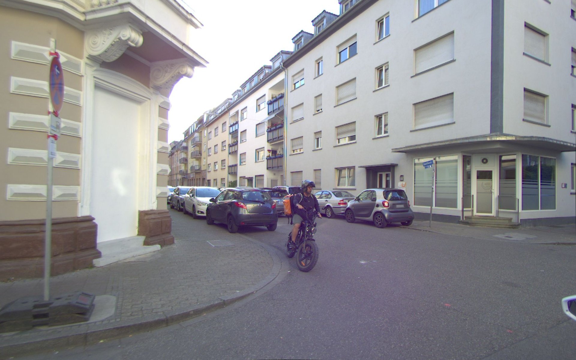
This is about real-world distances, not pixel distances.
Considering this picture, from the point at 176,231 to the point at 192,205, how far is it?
5.21 meters

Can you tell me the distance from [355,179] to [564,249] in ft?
37.9

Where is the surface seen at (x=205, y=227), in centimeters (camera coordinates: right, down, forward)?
(-283, 146, 982)

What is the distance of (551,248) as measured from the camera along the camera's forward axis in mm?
7615

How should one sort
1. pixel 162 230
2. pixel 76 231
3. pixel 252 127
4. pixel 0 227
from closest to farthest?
1. pixel 0 227
2. pixel 76 231
3. pixel 162 230
4. pixel 252 127

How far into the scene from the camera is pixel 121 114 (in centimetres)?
642

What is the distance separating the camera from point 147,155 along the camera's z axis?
22.5 ft

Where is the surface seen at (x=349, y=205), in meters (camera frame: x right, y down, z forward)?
(2.67, 1.02, 13.18)

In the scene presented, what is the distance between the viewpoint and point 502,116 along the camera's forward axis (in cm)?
1185

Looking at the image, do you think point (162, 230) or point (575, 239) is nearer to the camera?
point (162, 230)

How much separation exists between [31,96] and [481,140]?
14023mm

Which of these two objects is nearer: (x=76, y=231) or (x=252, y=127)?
(x=76, y=231)

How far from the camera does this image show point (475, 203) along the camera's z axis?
13289 mm

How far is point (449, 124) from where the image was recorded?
1327cm

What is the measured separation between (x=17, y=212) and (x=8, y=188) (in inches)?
14.9

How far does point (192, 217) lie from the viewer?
12.8m

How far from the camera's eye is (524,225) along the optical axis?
11.9m

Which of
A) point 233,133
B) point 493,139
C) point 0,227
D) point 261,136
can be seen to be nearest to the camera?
point 0,227

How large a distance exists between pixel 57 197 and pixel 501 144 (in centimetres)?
1422

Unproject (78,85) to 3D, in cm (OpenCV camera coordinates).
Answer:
(-377, -165, 525)

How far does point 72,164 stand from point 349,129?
16530 millimetres

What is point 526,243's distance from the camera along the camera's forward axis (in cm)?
837

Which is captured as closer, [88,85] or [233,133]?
[88,85]
